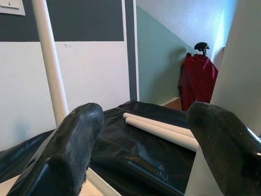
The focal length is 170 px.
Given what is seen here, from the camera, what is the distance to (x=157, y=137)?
2.069 ft

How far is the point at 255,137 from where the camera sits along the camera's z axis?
0.063 metres

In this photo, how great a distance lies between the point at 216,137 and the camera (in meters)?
0.073

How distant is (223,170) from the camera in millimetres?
69

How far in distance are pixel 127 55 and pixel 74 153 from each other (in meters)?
0.975

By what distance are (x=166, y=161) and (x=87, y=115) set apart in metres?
0.456

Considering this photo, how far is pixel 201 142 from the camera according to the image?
0.281 ft

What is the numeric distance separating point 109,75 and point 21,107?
451mm

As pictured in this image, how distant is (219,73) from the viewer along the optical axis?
0.094 meters

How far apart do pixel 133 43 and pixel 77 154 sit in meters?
1.027

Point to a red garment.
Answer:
[197, 84]

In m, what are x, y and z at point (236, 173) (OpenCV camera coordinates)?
(0.040, 0.029, 0.062)

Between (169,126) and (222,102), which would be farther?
(169,126)

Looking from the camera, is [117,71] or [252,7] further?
[117,71]

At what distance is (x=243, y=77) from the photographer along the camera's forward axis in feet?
0.268

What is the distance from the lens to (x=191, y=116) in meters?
0.093

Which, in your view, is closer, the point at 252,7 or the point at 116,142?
the point at 252,7

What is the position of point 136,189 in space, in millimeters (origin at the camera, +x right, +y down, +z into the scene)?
(8, 225, 401)
